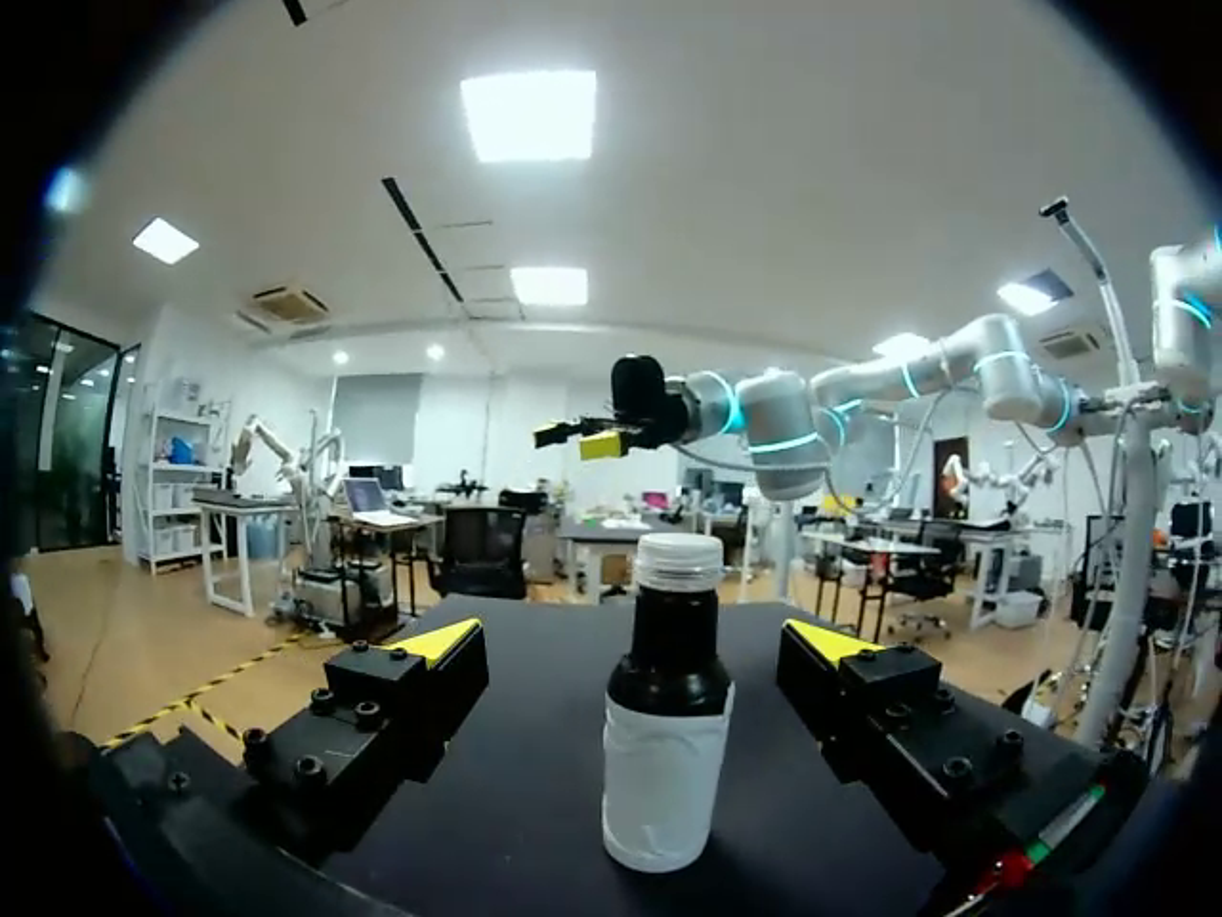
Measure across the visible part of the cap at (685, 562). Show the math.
Actual size ~ 3.7 cm
Opposite edges: (636, 562), (722, 562)
Size in pixels = 722 - 636 = 86 px
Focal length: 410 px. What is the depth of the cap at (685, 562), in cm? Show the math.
Depth = focal length * actual size / size in pixels = 410 * 3.7 / 86 = 17.6 cm
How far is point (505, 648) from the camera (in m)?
0.519
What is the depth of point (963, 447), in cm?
423.6
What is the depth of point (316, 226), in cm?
150.3
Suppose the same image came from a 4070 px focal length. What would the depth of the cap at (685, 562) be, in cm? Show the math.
Depth = focal length * actual size / size in pixels = 4070 * 3.7 / 86 = 175.1 cm
